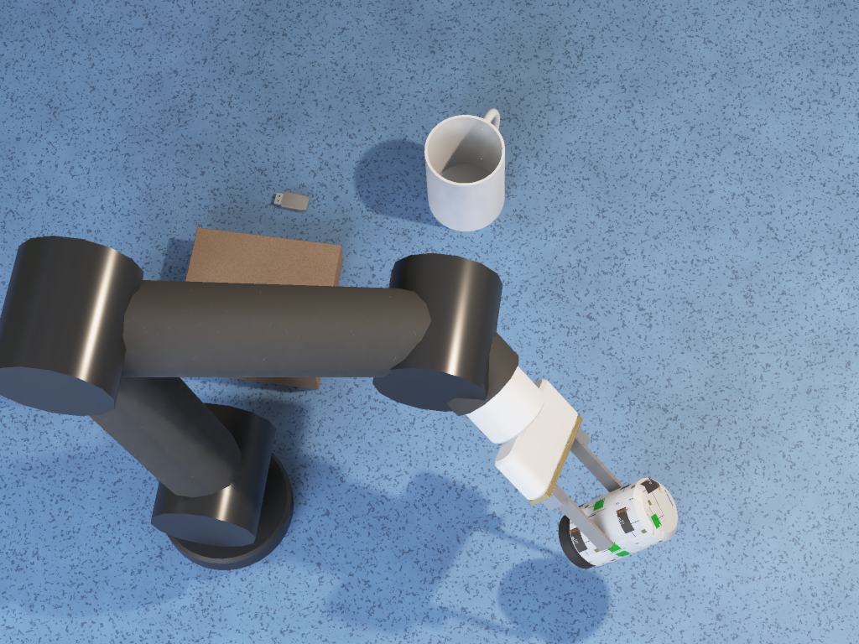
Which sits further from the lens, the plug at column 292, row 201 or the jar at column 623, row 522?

The plug

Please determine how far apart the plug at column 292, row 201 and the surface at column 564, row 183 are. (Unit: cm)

31 cm

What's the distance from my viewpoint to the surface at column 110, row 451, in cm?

195 cm

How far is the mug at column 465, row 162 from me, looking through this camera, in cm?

206 cm

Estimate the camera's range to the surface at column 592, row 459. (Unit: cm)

177 cm

